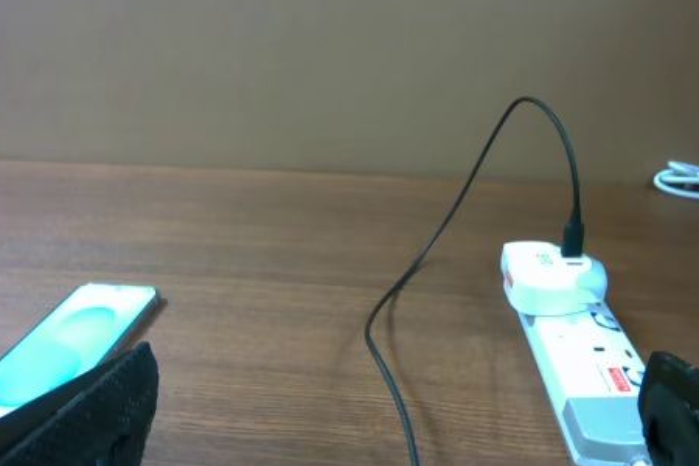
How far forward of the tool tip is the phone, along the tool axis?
20.7 centimetres
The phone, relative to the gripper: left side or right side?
left
